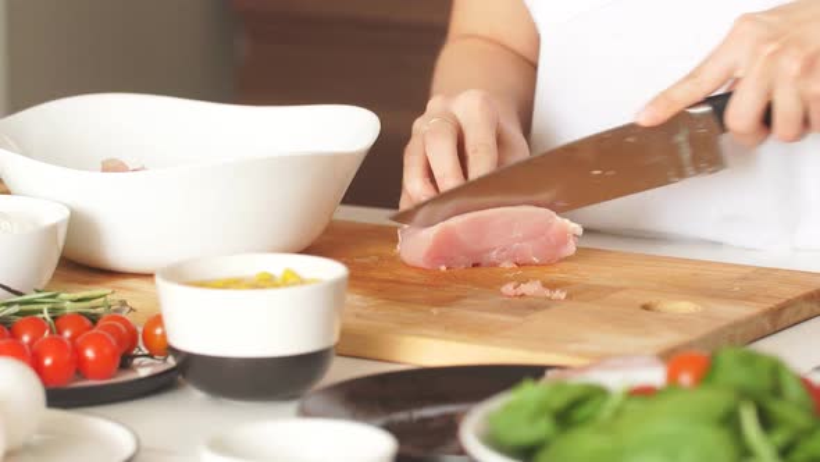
From where the picture was taken, the knife is about 1.44 metres away.
The estimated depth of the white ceramic bowl at (253, 324) from the camera is 1.07 metres.
The cherry tomato at (54, 361) lies at roughly 1.10 metres from the camera.
The nearer to the camera, of the yellow food in bowl at (257, 281) and the raw chicken breast, is the yellow food in bowl.
The camera depth at the point at (225, 182) is 1.34 metres.
Of the point at (616, 212) and the point at (47, 251), the one sitting further away is the point at (616, 212).
